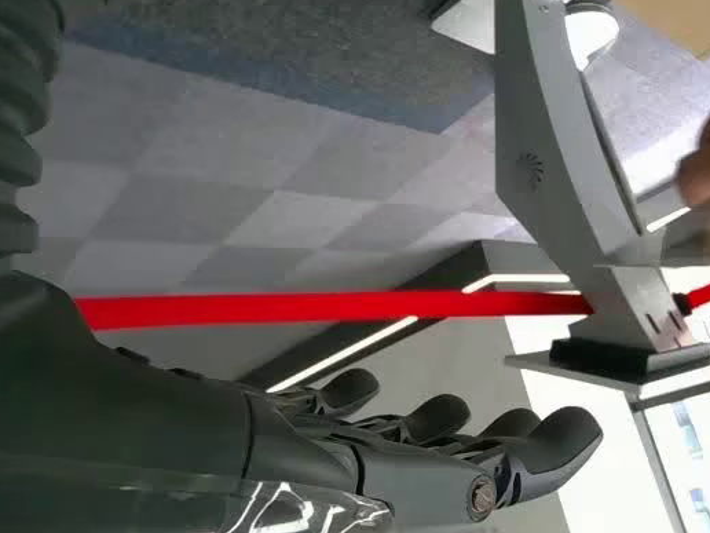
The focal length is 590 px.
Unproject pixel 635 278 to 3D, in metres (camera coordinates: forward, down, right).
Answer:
(1.177, 0.026, 0.587)

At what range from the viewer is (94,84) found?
1555 mm

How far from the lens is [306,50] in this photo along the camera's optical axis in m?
1.58

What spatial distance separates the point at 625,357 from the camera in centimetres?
104.8

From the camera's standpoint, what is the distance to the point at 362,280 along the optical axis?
3545 millimetres

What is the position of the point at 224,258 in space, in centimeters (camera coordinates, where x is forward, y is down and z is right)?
(275.7, -3.6, -56.9)

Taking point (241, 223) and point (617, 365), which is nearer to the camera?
point (617, 365)

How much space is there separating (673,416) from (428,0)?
3121mm

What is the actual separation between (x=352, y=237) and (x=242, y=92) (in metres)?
1.27

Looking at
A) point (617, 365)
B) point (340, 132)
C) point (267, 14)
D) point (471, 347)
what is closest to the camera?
point (617, 365)

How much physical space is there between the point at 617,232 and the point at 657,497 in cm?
285.3

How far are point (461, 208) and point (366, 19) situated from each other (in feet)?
4.75

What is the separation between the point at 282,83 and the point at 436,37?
0.44 metres

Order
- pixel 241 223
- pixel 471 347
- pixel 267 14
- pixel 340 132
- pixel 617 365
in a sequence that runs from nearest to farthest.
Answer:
1. pixel 617 365
2. pixel 267 14
3. pixel 340 132
4. pixel 241 223
5. pixel 471 347

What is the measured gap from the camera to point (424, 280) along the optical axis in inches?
143.75

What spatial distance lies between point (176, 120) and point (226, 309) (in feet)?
3.80

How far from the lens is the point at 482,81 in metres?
1.86

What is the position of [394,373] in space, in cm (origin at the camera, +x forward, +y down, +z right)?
(382.8, 69.4, 26.1)

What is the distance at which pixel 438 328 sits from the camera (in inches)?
139.62

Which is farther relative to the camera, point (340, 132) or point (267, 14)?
point (340, 132)

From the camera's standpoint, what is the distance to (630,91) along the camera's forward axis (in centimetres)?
214.4

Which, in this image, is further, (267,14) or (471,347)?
(471,347)

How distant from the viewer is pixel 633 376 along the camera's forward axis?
0.97 meters
